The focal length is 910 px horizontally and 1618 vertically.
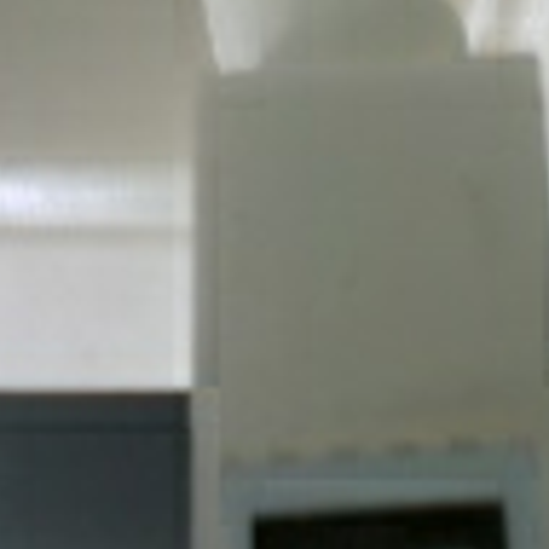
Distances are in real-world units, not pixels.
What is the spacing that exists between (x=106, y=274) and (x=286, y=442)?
0.06m

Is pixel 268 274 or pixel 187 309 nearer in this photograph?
pixel 268 274

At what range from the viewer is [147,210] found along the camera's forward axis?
4.56 inches

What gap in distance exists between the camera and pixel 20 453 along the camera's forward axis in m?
0.20

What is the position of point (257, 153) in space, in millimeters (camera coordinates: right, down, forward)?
(-1, -5, 73)

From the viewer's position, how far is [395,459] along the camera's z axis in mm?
69

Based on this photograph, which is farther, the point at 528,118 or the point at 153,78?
the point at 153,78

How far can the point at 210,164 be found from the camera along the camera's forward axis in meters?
0.07

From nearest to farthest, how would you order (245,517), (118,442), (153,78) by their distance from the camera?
(245,517), (153,78), (118,442)

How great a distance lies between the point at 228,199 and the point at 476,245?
0.02m

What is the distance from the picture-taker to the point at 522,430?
69 mm

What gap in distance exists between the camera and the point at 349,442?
0.07 metres

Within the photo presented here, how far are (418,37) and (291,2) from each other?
1.2cm

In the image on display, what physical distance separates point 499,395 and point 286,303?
0.056ft

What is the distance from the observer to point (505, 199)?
0.07m

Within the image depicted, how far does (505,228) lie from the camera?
71 mm

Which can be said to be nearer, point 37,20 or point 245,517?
point 245,517

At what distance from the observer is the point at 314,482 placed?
69 mm

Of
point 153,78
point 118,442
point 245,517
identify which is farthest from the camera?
point 118,442

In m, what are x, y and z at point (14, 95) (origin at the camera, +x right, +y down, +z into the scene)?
(-0.032, -0.012, 0.114)

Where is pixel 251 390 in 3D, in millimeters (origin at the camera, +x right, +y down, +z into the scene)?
(-2, 5, 70)
